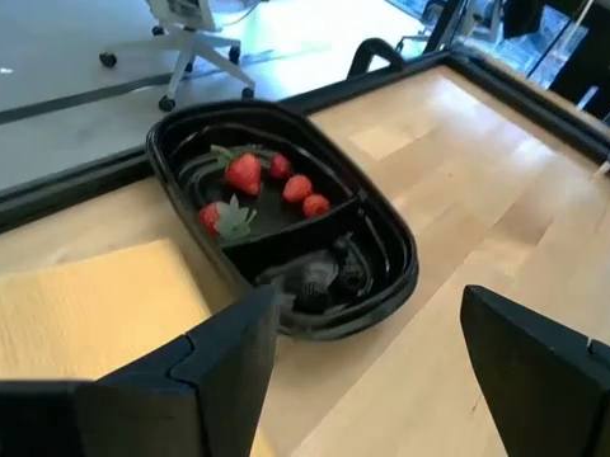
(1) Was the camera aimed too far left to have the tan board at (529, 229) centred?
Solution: yes
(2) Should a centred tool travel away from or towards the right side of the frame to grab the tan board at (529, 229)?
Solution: towards
